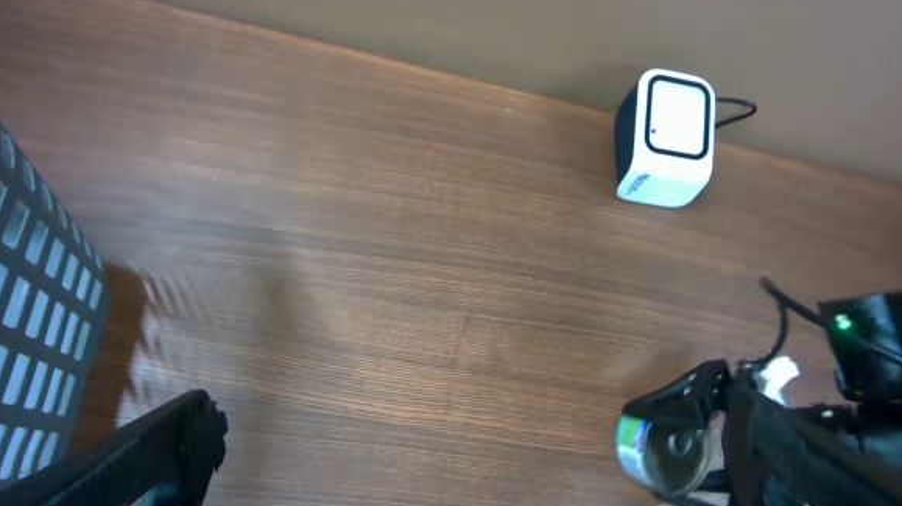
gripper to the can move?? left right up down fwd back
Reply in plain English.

For the jaws to reach the can, they need to travel 0.146m to the right, 0.243m down and 0.201m forward.

